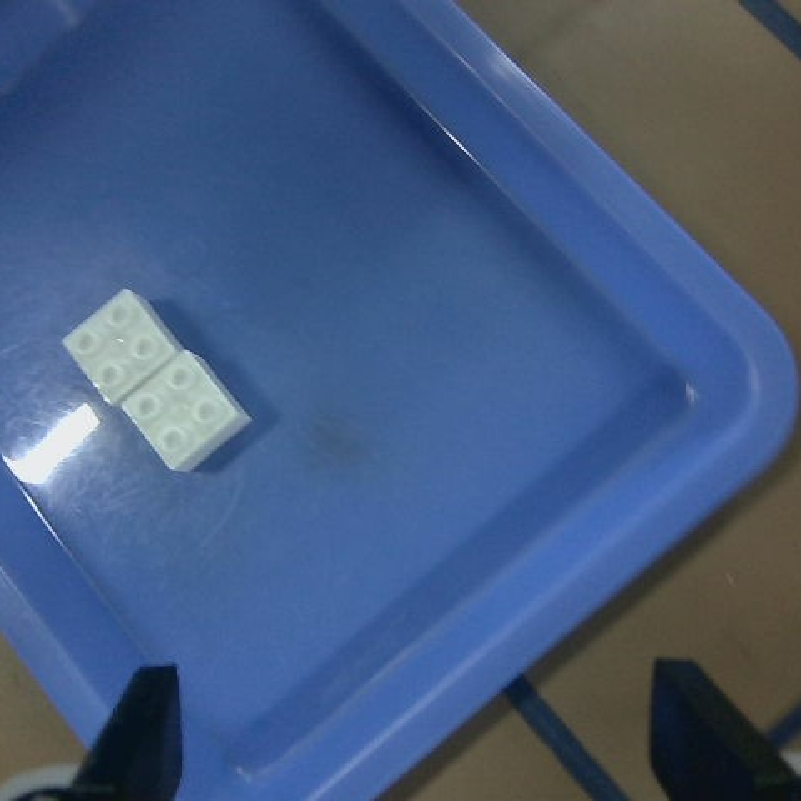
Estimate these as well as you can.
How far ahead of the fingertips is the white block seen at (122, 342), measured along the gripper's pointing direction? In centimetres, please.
13.1
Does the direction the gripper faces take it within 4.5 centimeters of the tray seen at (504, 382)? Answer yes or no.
no
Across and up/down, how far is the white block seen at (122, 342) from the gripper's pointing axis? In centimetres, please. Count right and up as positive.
-9.8, 6.6
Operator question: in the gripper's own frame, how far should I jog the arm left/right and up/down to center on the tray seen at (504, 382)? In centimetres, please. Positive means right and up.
4.2, 5.2
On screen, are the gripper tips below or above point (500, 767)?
above
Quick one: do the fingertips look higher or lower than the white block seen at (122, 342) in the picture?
lower
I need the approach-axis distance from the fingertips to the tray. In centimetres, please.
13.1
